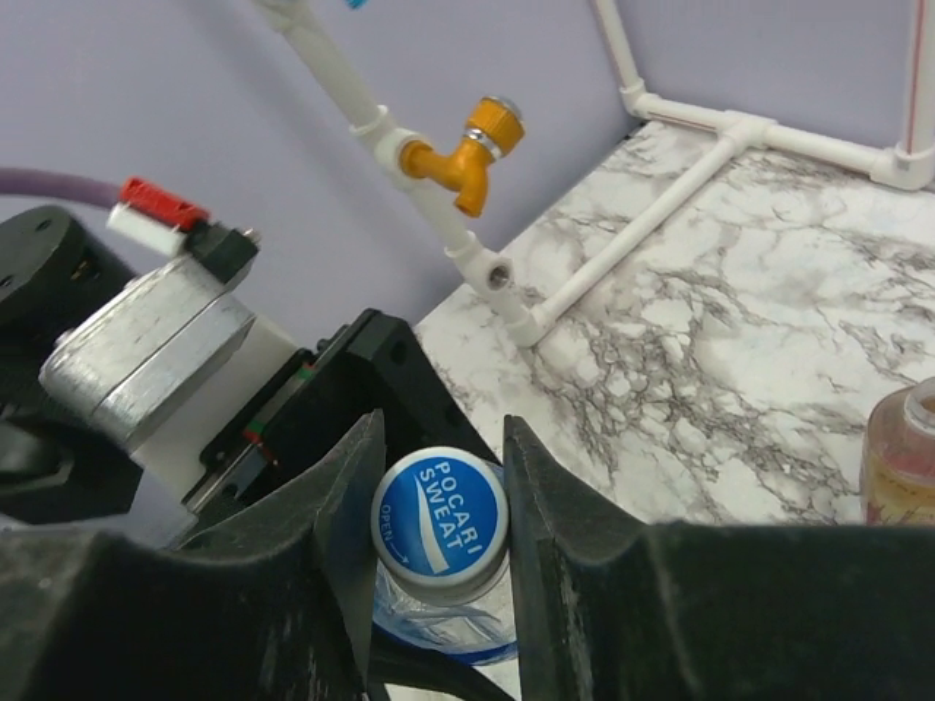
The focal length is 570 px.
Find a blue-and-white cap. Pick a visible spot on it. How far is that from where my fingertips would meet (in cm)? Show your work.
Where the fingertips would meet: at (449, 429), depth ≈ 14.9 cm
Blue-and-white cap: at (440, 517), depth ≈ 11.8 cm
Forward = object depth - fingertip depth = 11.8 - 14.9 = -3.1 cm
Right of the fingertips ≈ -0.1 cm
Down from the fingertips ≈ 1.4 cm
Distance = √(forward² + right² + down²) = √((-3.1)² + (-0.1)² + 1.4²) = 3.4 cm
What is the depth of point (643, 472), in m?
0.53
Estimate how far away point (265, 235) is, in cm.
66.4
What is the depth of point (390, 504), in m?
0.12
